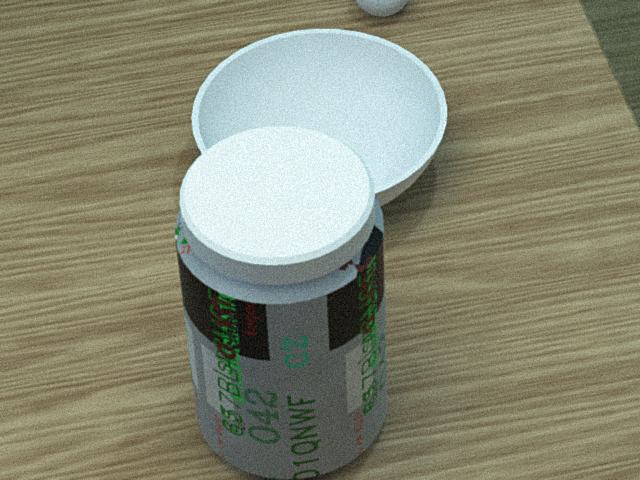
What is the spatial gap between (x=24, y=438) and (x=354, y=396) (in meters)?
0.15

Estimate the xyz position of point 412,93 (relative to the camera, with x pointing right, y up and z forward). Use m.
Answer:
(0.043, 0.069, 1.034)

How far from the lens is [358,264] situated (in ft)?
2.74

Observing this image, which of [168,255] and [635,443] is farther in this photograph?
[168,255]

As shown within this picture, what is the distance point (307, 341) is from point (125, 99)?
10.63 inches

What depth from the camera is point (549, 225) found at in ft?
3.30

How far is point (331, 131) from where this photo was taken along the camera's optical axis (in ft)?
3.44

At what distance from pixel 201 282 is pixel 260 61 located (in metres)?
0.23

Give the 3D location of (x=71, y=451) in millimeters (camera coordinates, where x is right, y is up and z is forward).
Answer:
(-104, -89, 925)

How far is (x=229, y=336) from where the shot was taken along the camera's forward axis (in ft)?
2.78

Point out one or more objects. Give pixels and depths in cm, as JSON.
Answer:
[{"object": "bowl", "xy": [331, 99], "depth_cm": 105.4}]

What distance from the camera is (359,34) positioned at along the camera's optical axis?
104.4 centimetres

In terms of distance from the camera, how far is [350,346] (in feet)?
2.82

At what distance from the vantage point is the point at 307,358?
85.1 cm

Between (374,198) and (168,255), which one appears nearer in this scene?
(374,198)

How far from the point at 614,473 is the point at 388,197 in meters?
0.16

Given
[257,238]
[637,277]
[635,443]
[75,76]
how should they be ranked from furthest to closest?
[75,76]
[637,277]
[635,443]
[257,238]

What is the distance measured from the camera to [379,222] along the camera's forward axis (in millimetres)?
852
